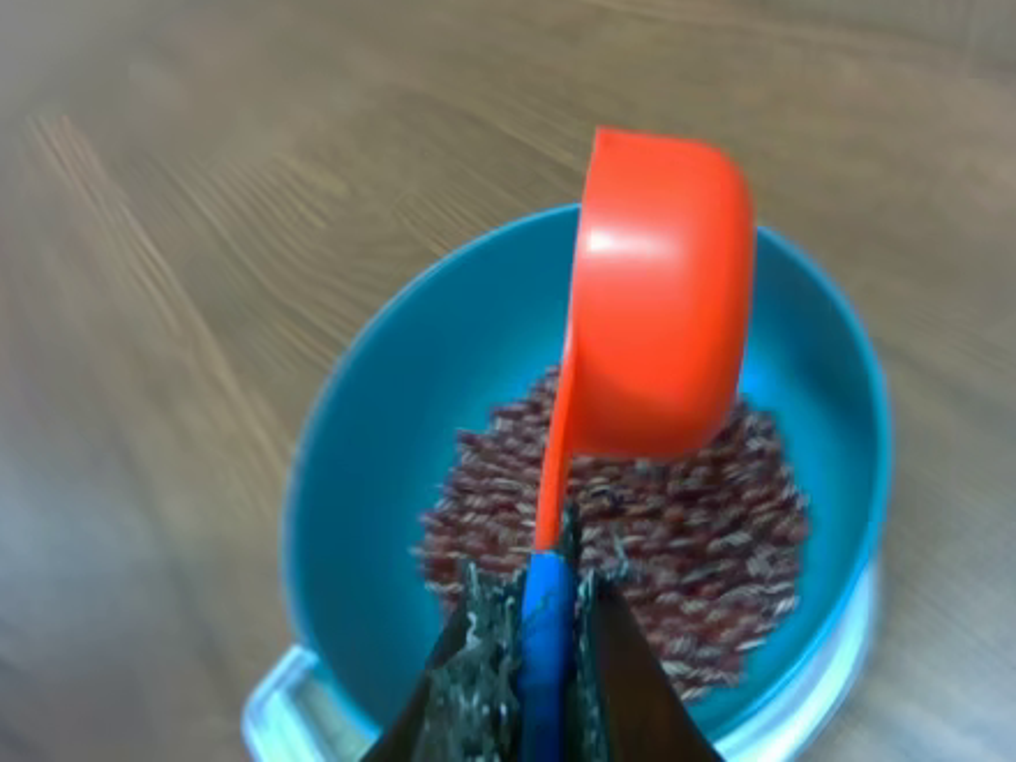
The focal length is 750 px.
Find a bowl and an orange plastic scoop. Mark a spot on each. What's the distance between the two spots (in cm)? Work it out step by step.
Bowl: at (458, 345), depth ≈ 26.8 cm
Orange plastic scoop: at (661, 262), depth ≈ 11.9 cm
Gap across the image ≈ 5.5 cm
Depth gap = 26.8 - 11.9 = 14.9 cm
Straight-line distance = √(gap across the image² + depth gap²) = √(5.5² + 14.9²) = 15.9 cm
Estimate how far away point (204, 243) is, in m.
0.508
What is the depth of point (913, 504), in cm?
26.0
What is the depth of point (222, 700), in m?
0.305
